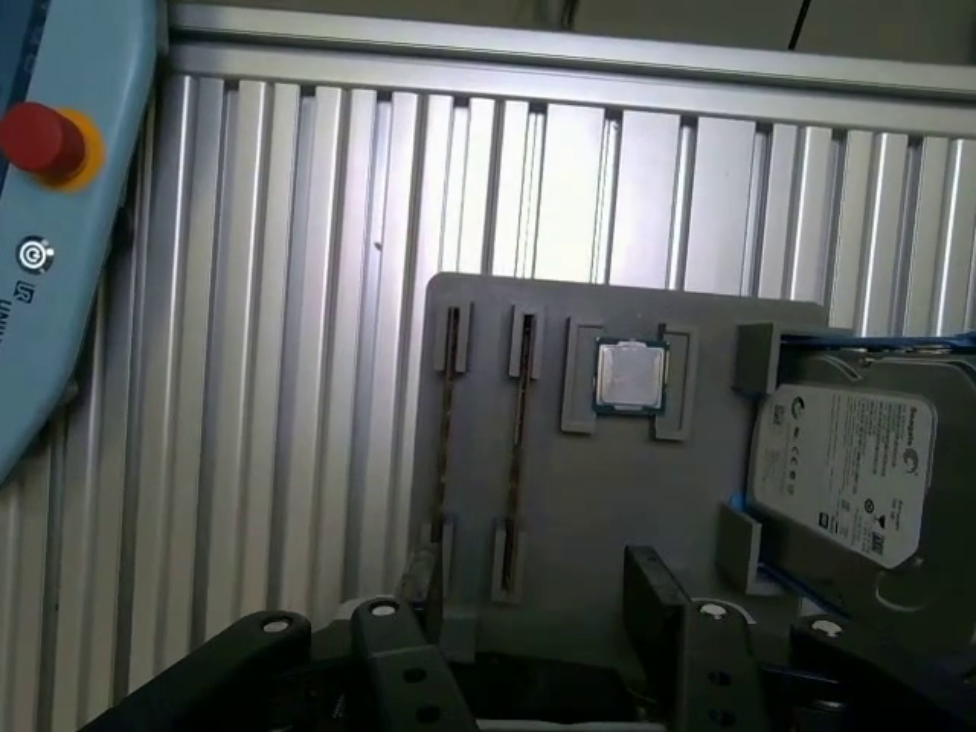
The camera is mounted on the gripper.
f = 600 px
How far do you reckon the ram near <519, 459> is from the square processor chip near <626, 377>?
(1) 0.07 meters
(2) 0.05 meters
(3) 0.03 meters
1
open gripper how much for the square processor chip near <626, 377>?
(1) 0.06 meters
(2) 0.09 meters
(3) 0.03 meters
3
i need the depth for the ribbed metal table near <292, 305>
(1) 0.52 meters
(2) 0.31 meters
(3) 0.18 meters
2
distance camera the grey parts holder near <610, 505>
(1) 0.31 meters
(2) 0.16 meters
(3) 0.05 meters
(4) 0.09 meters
1
